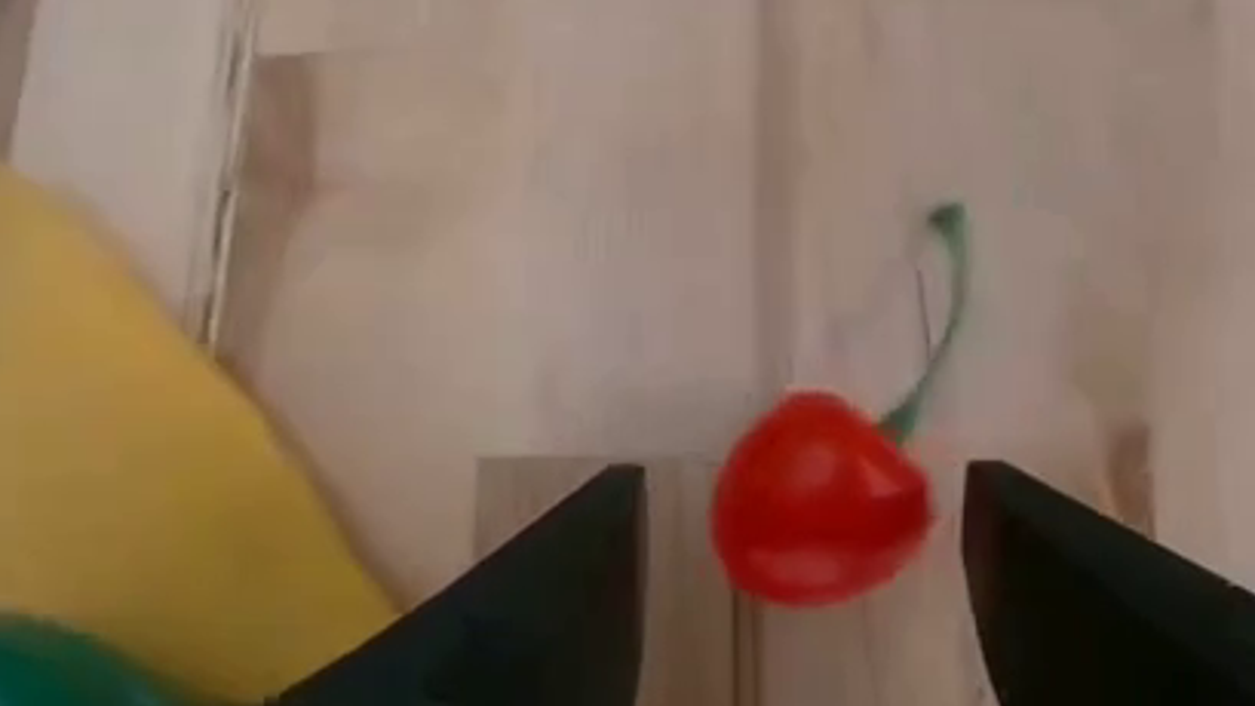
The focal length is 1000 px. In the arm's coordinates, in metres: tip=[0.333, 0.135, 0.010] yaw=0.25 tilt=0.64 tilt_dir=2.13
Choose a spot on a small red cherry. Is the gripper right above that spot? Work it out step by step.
Small red cherry: at (817, 508)
Spot straight below the gripper: (825, 511)
Error right in the image ≈ -0.001 m
Error up in the image ≈ 0.000 m
Image right, in the arm's axes = (cos(yaw), sin(yaw)) = (cos(0.25), sin(0.25)) = (0.969, 0.247)
Image up, in the arm's axes = (-sin(yaw), cos(yaw)) = (-0.247, 0.969)
Move = error right × image right + error up × image up = -0.001 × (0.969, 0.247) + 0.000 × (-0.247, 0.969) = (-0.001, 0.000) m
New position = tip + move = (0.333, 0.135) + (-0.001, 0.000) = (0.332, 0.135) m
Distance to move = √((-0.001)² + 0.000²) = 0.001 m
Lined up (within 0.02 m)? 0.001 < 0.02, so yes
